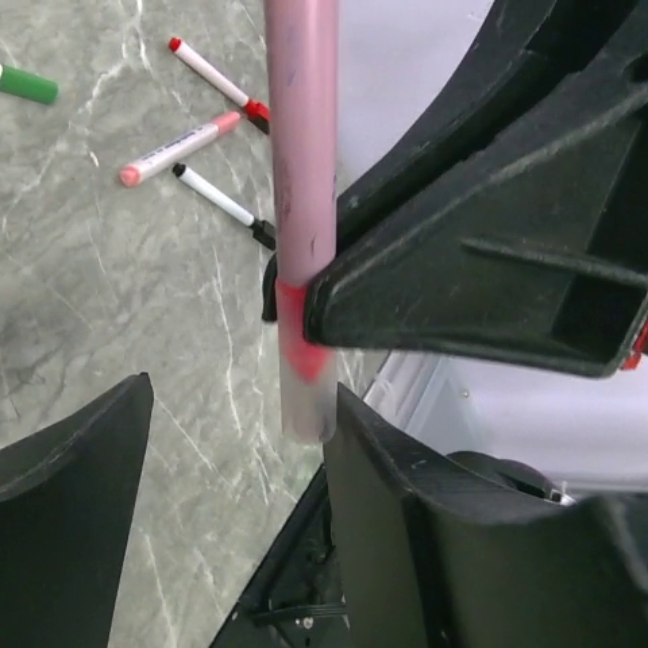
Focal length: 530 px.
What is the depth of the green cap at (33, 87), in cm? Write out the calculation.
True size ≈ 2.9 cm
Endpoints: (1, 77), (56, 94)
Size in the image = √((56 - 1)² + (94 - 77)²) = 58 px
Depth = focal length × true size / size in the image = 530 × 2.9 / 58 = 26.5 cm
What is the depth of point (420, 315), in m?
0.105
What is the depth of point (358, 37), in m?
0.485
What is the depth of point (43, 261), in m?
0.279
